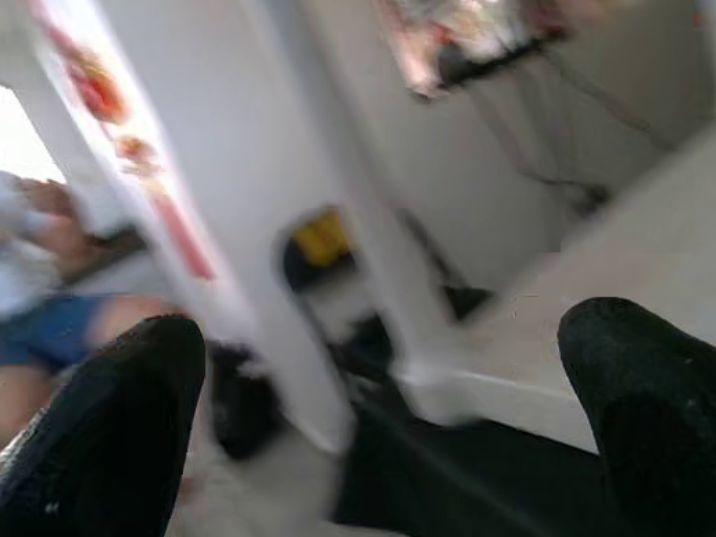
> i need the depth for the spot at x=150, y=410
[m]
0.074 m, roughly.
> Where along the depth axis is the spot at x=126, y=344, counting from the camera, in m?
It's about 0.080 m away.
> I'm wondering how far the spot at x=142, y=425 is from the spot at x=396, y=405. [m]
My estimate is 0.402 m.
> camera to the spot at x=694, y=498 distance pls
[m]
The depth is 0.068 m.
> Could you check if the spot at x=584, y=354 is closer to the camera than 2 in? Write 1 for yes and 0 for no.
0
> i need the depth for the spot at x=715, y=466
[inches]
The depth is 2.6 in.
